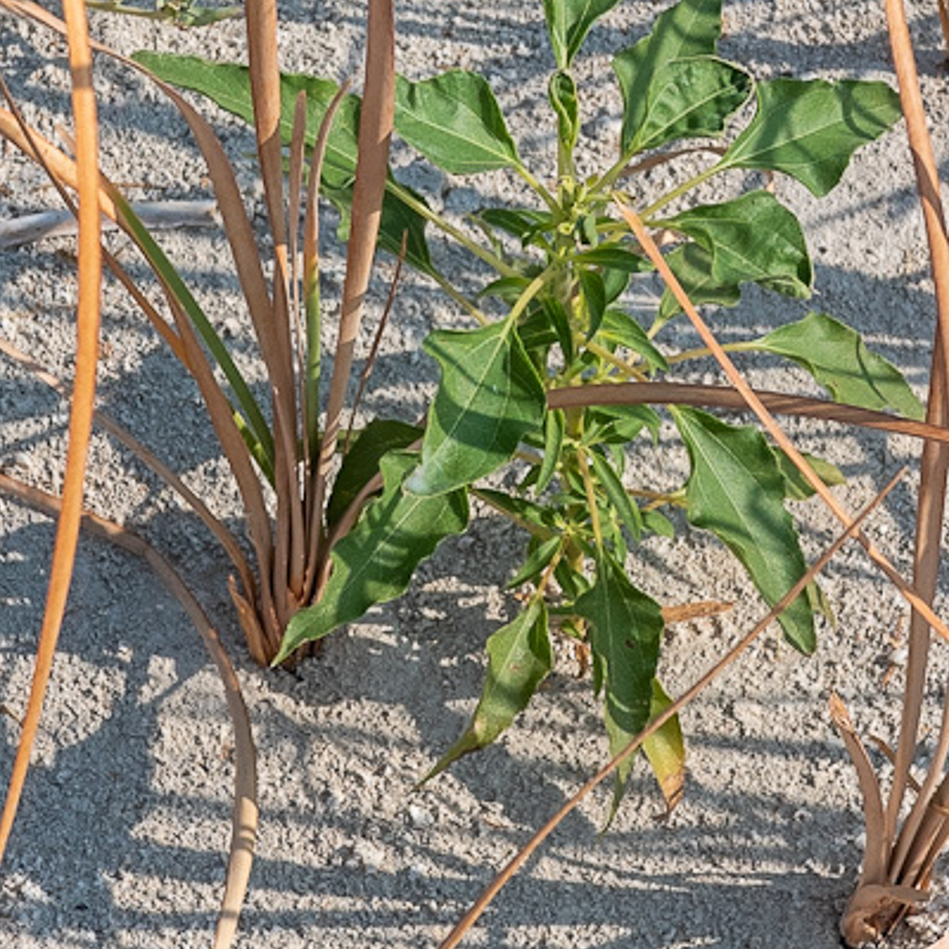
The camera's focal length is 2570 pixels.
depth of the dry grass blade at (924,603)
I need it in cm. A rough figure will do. 76
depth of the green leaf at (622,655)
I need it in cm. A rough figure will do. 86
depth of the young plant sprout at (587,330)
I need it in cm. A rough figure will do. 87
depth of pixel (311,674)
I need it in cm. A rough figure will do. 94
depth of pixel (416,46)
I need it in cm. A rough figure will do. 107
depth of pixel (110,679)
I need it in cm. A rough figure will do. 94
